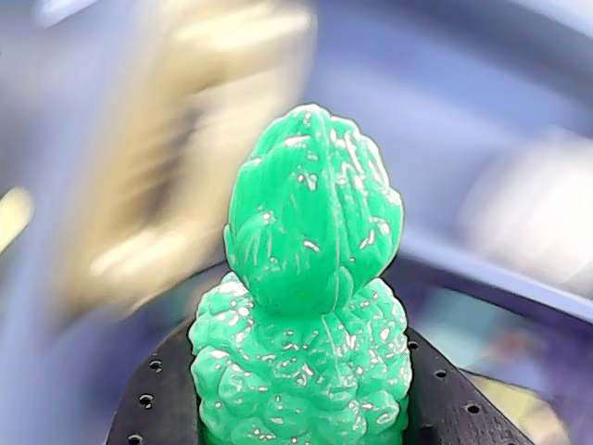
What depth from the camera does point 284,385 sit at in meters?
0.098

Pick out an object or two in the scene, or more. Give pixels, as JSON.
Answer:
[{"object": "green pineapple", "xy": [310, 307]}]

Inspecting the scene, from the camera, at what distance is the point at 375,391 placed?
0.102 meters

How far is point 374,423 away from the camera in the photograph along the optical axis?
0.330 ft
